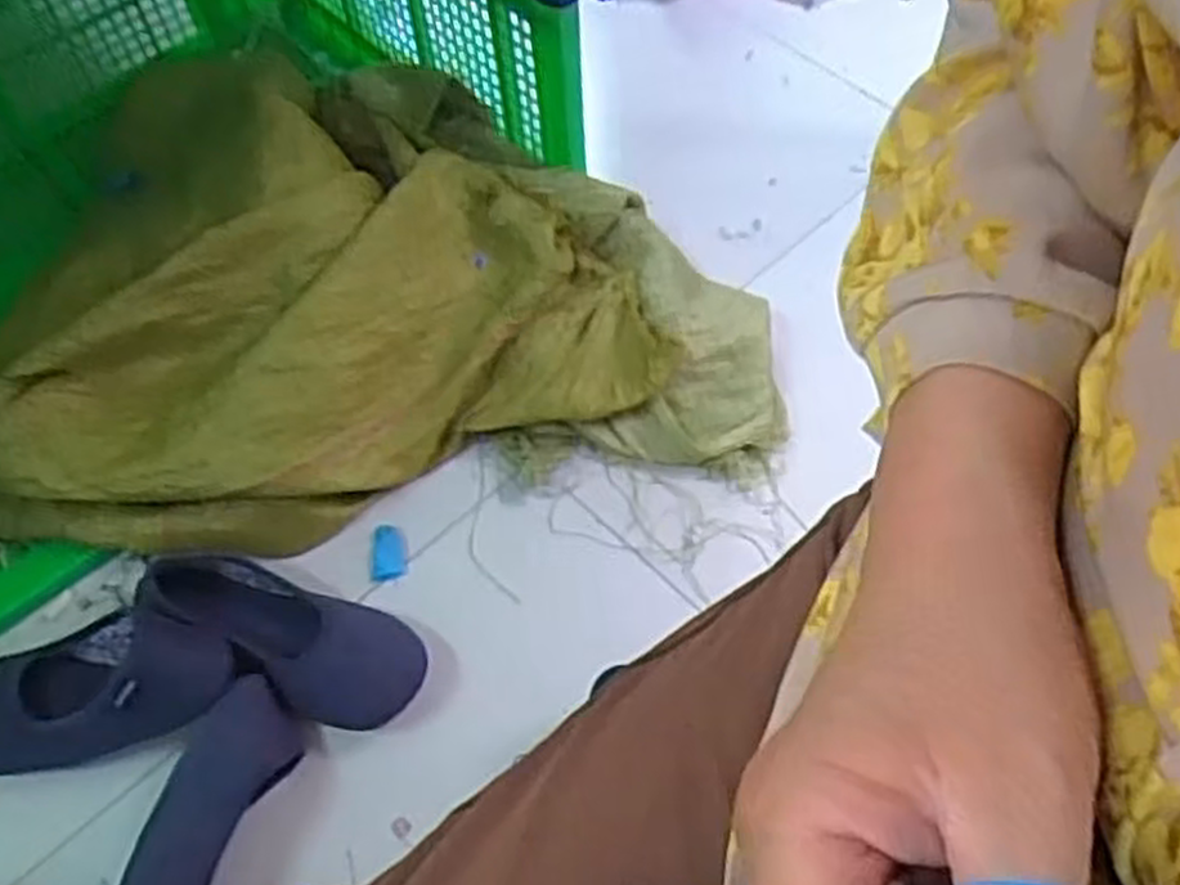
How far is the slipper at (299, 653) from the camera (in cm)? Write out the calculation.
Edge pixels: (140, 581), (420, 689)
Physical span across the line of sight ~ 24.3 cm
Span in pixels = sqrt((420 - 140)**2 + (689 - 581)**2) = 300 px
Focal length ~ 1030 px
Depth = focal length * physical span / span in pixels = 1030 * 24.3 / 300 = 83.4 cm
